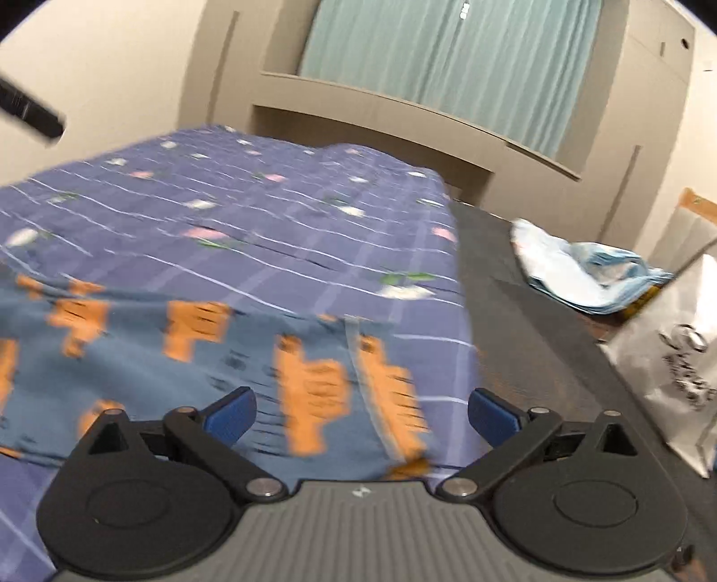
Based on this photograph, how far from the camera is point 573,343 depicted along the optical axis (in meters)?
0.486

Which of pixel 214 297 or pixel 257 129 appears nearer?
pixel 214 297

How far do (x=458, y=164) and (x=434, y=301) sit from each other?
155.9 cm

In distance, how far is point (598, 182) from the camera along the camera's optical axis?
1367 millimetres

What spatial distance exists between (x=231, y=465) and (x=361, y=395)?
0.494 feet

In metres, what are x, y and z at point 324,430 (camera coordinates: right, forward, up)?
(-0.022, 0.186, -0.069)

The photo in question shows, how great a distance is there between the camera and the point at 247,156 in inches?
31.63

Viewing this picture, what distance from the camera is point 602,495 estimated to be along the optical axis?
0.146 feet

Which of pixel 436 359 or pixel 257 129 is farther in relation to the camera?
pixel 257 129

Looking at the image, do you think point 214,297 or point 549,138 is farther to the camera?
point 549,138

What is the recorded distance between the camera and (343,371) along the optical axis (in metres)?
0.224

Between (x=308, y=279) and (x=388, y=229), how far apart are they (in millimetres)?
226

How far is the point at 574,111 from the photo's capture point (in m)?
1.522

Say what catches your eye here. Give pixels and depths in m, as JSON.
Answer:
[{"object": "checked floral bedspread", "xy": [268, 215], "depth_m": 0.443}]

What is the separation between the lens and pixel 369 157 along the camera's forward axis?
1.011 metres

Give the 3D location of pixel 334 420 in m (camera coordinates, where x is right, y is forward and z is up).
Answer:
(-0.017, 0.192, -0.065)

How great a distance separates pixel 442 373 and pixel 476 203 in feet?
5.247

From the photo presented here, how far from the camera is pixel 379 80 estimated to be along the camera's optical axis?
172.5 cm
